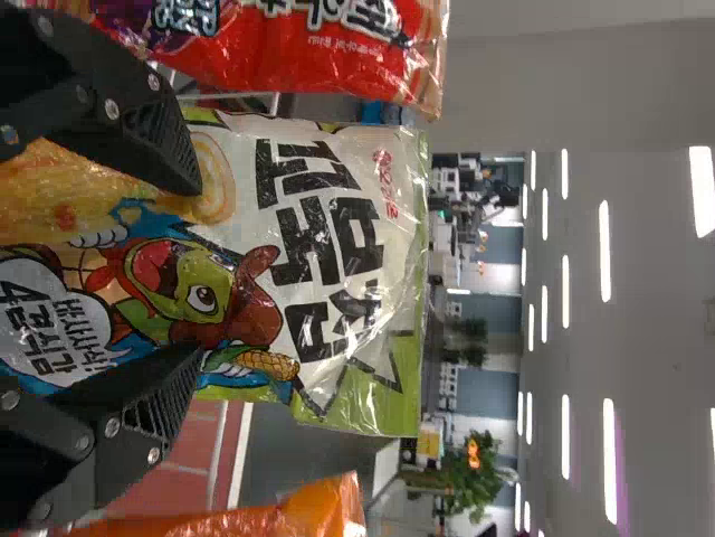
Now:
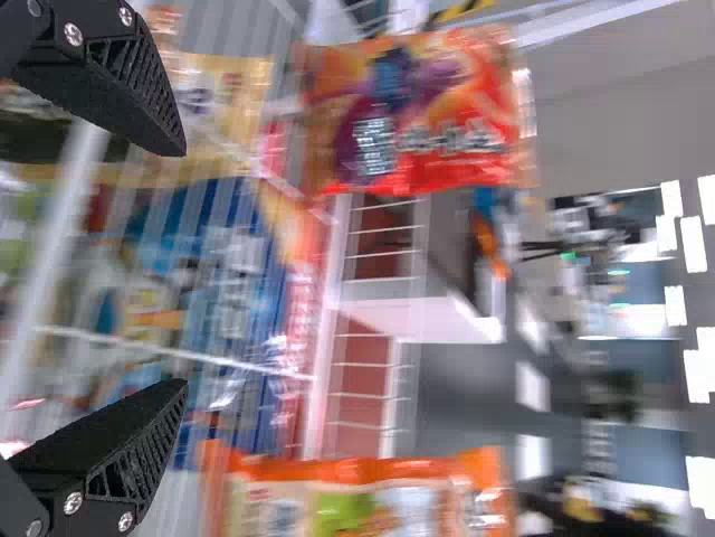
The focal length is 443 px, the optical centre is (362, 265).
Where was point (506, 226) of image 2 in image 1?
hidden
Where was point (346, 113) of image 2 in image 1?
out of view
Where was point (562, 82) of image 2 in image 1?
[462, 26]
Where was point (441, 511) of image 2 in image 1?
out of view
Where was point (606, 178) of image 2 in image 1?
[489, 138]
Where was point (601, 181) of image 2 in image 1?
[484, 141]
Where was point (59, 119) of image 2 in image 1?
out of view
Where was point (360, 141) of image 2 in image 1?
out of view
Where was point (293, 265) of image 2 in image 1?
hidden
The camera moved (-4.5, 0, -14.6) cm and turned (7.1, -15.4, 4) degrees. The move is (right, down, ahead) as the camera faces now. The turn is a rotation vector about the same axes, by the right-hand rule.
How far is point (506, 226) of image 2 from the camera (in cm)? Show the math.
Same point in image 1: hidden, so can't triangulate
Estimated depth ≈ 152.6 cm
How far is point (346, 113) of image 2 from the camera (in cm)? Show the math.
Same point in image 1: out of view, so can't triangulate
Estimated depth ≈ 39.6 cm
